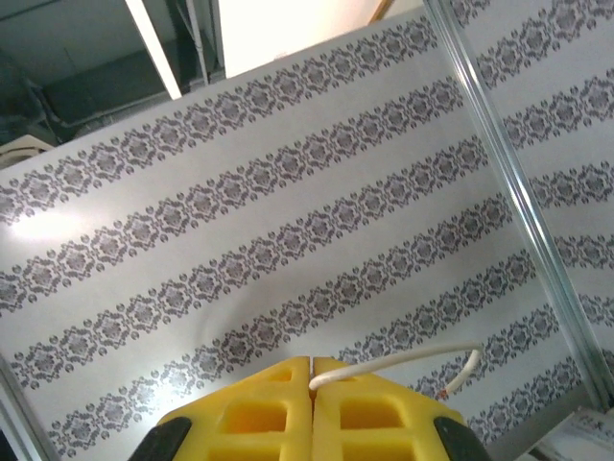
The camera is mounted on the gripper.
- 3D dist the spot at (304, 81) to the spot at (102, 274): 51.2 cm
- the spot at (400, 217) distance from viewpoint: 76.3 cm
- sensor-to-spot at (270, 90) distance: 71.1 cm
- real distance the spot at (393, 60) to the spot at (270, 90): 26.4 cm
